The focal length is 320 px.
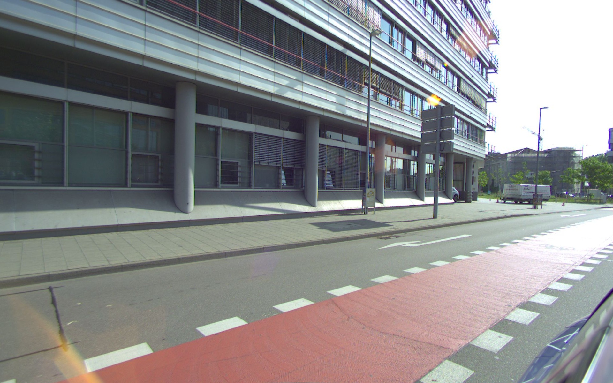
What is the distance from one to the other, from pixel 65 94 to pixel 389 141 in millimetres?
17024

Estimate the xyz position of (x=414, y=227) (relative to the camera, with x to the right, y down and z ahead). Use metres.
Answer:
(4.19, 1.41, 11.83)

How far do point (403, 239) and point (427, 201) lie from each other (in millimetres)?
14372

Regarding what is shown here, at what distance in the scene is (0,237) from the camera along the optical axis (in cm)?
678

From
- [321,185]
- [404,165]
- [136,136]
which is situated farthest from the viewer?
[404,165]

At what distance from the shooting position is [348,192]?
55.4ft

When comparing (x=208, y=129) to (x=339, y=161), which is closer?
(x=208, y=129)

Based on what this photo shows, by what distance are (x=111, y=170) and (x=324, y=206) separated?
339 inches

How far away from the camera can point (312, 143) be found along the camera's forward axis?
14.1m

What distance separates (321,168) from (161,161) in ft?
25.7

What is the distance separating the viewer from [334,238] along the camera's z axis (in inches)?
358

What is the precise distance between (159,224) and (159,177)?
1627 mm

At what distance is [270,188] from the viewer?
13.0 meters

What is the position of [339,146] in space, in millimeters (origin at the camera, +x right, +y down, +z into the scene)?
(1970, -2101, 16736)

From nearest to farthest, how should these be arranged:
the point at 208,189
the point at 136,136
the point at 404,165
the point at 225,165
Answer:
1. the point at 136,136
2. the point at 208,189
3. the point at 225,165
4. the point at 404,165

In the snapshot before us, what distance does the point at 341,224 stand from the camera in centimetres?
1159

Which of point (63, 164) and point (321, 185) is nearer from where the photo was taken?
point (63, 164)

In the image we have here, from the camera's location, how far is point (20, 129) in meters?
7.82

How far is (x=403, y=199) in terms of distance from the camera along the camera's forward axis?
20597mm

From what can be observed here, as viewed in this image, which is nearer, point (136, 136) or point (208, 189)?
point (136, 136)

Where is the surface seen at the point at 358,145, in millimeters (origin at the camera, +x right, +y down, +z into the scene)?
(3086, -2277, 17471)

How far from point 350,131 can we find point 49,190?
528 inches

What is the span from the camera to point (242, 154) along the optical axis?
1256cm
